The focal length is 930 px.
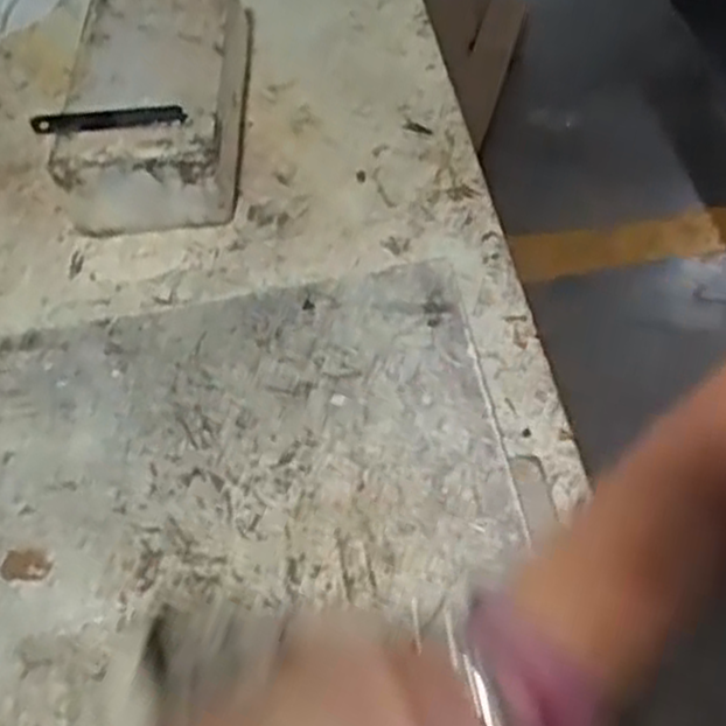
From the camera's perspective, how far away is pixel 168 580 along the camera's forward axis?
17.58 inches

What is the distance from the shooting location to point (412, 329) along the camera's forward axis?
52.4cm

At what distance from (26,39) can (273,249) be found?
0.331 m

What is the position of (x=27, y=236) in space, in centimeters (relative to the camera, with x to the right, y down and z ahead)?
(-22.2, -8.4, 61.6)

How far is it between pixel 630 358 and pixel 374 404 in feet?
4.596

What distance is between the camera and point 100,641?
430 mm

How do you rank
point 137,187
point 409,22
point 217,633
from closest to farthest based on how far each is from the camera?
point 217,633
point 137,187
point 409,22

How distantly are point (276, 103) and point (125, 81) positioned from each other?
119 millimetres

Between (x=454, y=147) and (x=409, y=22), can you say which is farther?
(x=409, y=22)

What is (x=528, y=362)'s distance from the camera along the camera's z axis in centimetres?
52.4

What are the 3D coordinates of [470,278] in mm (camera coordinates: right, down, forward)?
(65, -51, 559)

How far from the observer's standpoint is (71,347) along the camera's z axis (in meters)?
0.536

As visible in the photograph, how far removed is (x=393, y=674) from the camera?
0.281 m

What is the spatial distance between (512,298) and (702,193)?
172.5 cm

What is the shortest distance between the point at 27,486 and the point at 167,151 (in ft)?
0.699

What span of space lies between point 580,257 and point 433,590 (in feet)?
4.418

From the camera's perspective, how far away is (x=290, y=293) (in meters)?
0.547

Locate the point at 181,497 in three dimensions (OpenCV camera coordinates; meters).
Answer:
(-0.091, 0.068, 0.472)

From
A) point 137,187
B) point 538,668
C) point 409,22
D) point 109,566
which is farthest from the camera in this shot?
point 409,22

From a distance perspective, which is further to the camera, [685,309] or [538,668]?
[685,309]

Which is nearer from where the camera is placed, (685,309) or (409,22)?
(409,22)

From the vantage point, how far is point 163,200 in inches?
23.01

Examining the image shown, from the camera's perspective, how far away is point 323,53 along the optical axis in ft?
2.323
